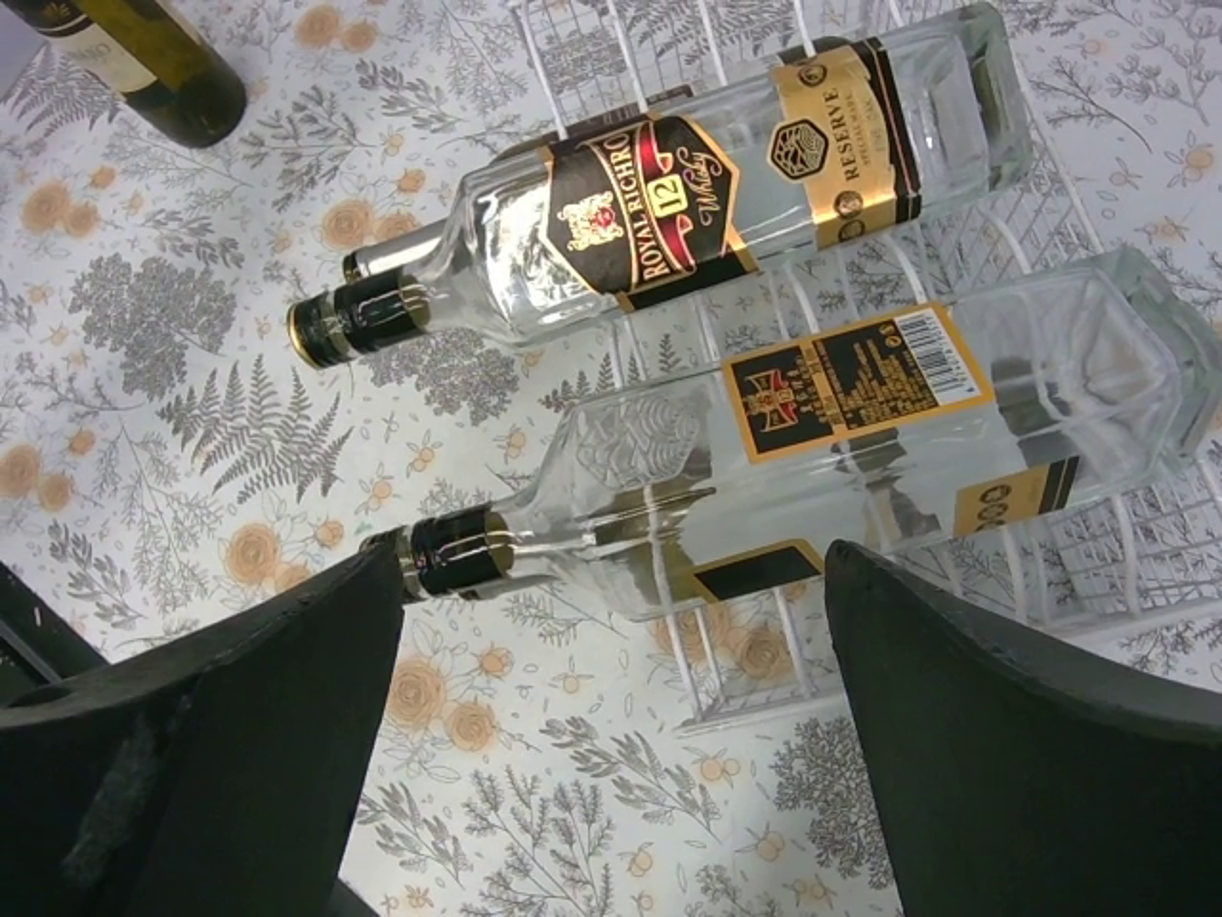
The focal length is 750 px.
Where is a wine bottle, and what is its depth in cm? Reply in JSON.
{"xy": [1041, 392], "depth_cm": 21.5}
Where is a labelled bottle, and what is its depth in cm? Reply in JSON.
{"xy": [871, 134], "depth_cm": 24.6}
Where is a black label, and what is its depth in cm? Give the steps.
Location: (642, 191)
Edges: (549, 241), (735, 183)
Span in pixels = sqrt((735 - 549)**2 + (241 - 183)**2) = 195 px
Actual span ~ 6.7 cm
Distance from the camera = focal length * actual span / span in pixels = 750 * 6.7 / 195 = 25.8 cm
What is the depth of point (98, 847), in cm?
6.4
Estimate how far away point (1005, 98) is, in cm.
24.5
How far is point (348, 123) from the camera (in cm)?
55.1
